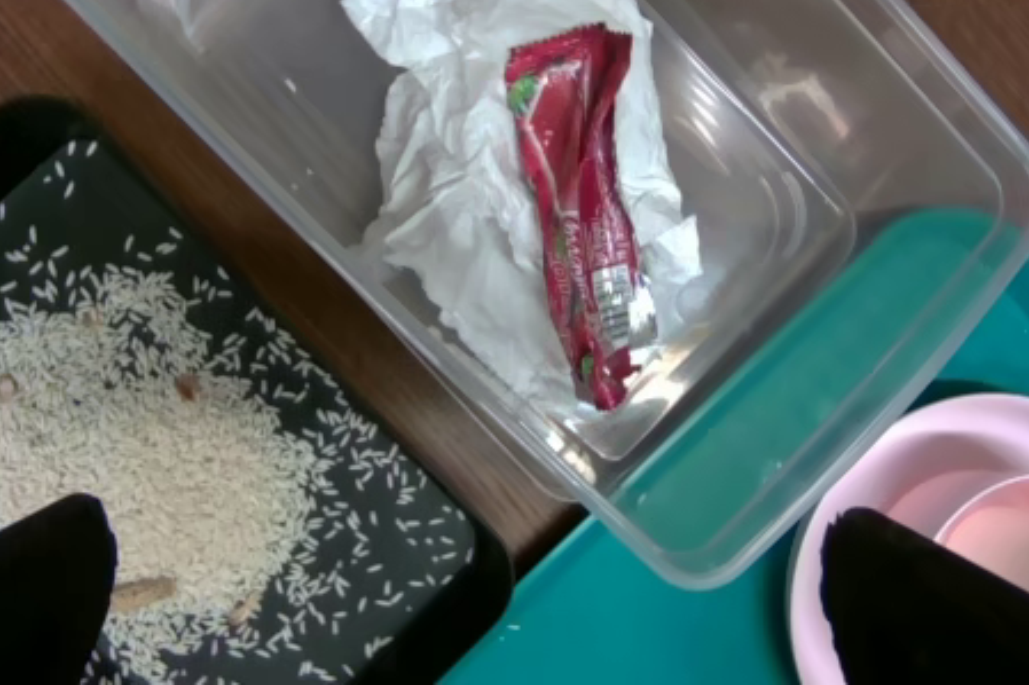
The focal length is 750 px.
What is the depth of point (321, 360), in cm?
32.0
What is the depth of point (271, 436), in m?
0.317
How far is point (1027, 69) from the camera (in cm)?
36.2
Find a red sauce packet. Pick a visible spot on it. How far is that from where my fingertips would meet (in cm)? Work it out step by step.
Where the fingertips would meet: at (464, 539), depth ~ 9.5 cm
Red sauce packet: at (564, 69), depth ~ 27.1 cm
Forward = object depth - fingertip depth = 27.1 - 9.5 = 17.6 cm
Right of the fingertips ~ 3.5 cm
Down from the fingertips ~ -10.9 cm
Distance = sqrt(forward**2 + right**2 + down**2) = sqrt(17.6**2 + 3.5**2 + (-10.9)**2) = 21.0 cm
